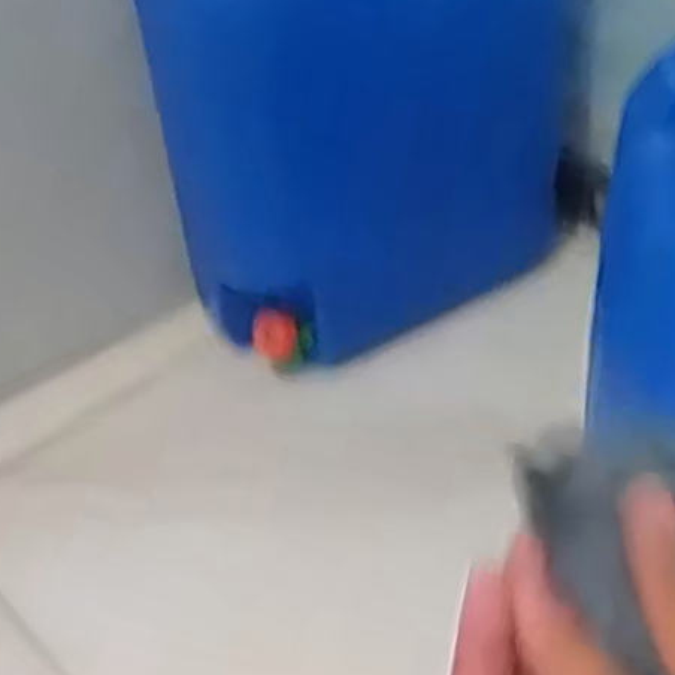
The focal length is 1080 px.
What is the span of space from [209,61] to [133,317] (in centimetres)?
27.5

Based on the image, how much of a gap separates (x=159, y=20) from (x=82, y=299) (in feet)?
0.91

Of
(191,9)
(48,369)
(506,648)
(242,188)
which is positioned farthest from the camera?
(48,369)

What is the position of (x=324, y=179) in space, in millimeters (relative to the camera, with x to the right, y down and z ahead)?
(-10, -124, 842)

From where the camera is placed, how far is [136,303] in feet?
3.21

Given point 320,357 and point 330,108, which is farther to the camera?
point 320,357

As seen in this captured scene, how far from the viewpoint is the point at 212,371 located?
37.24 inches

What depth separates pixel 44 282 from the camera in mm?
942

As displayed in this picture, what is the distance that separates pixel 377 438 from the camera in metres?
0.89

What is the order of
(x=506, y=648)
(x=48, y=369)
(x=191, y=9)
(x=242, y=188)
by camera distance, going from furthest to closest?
(x=48, y=369)
(x=242, y=188)
(x=191, y=9)
(x=506, y=648)

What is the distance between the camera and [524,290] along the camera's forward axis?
93.9 cm

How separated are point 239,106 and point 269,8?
0.272ft

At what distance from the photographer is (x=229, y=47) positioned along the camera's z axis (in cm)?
78.6

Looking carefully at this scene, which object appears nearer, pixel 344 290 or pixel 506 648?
pixel 506 648

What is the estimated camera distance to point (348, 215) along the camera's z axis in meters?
0.86

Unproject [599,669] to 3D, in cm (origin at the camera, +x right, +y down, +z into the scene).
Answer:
(7.3, 9.2, 30.0)

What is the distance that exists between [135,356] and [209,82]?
26.8 centimetres

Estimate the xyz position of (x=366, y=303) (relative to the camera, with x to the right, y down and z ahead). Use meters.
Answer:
(0.025, -0.028, 0.899)

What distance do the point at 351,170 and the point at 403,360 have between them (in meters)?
0.17

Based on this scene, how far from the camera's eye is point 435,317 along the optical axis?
930 millimetres

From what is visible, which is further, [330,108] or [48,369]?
[48,369]

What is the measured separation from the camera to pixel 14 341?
93.3 cm

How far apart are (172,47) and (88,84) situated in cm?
15.4
